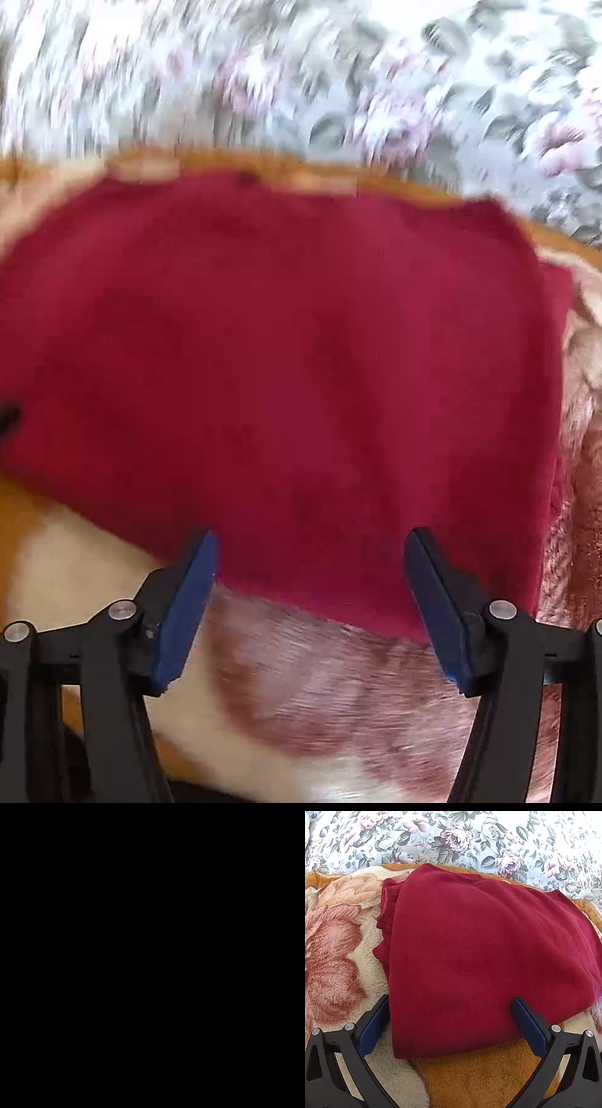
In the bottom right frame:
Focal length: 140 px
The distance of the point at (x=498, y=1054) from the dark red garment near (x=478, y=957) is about eight centimetres.
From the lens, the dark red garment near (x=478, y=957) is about ten centimetres away.
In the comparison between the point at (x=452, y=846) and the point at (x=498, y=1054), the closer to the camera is the point at (x=498, y=1054).
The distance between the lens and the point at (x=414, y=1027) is seven centimetres.
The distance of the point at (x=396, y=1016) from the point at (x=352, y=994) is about five centimetres.
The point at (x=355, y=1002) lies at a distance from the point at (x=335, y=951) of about six centimetres.
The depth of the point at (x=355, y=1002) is nine centimetres.
